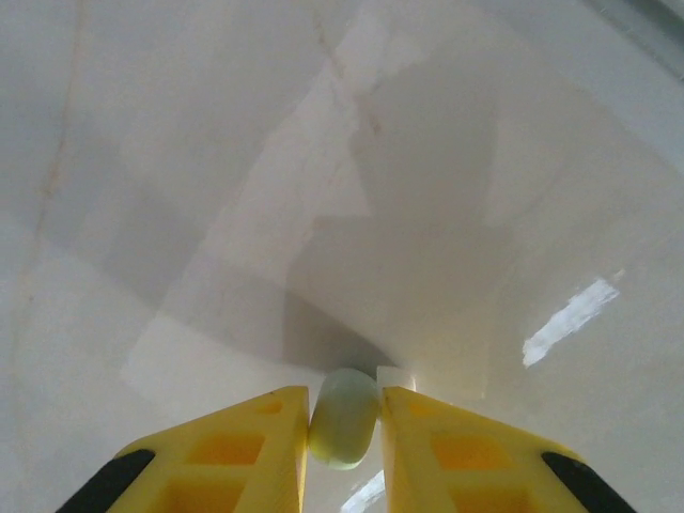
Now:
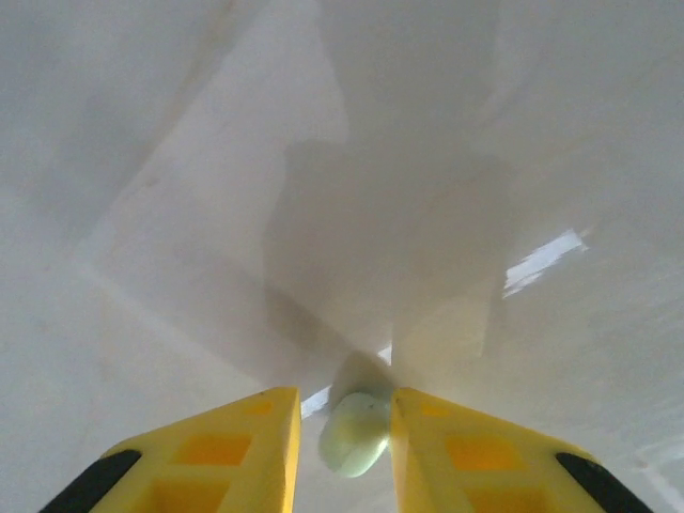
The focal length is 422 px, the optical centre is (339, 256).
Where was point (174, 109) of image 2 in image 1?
[39, 244]
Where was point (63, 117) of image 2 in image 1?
out of view
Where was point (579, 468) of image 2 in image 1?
on the gripper
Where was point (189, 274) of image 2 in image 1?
[74, 368]
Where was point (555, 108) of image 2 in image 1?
[290, 203]
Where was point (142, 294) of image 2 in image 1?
[44, 389]
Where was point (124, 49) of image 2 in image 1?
out of view
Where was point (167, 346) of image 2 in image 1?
[70, 433]
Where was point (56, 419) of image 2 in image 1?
out of view
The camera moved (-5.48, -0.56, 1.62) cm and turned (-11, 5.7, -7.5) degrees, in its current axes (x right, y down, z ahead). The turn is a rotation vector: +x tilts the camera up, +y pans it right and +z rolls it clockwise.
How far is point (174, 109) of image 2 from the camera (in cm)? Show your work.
Same point in image 1: (39, 244)
Lens distortion: small
With the camera's turn undone = (39, 244) rotated by (11, -5.7, 7.5) degrees = (-31, 110)
Parallax in x = -31 - 174 = -205 px
Pixels from centre = -31 - 339 = -370 px
Depth = (focal length · move right - pixels from centre · move ahead) / parallax = (422 · (-5.48) - (-370) · 1.62) / (-205) = (-2312.56 - (-599.4)) / (-205) = -1713.16 / (-205) = 8.4 cm
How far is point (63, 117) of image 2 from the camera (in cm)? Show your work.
Same point in image 1: out of view, so can't triangulate
Depth by eye ≈ 8.4 cm
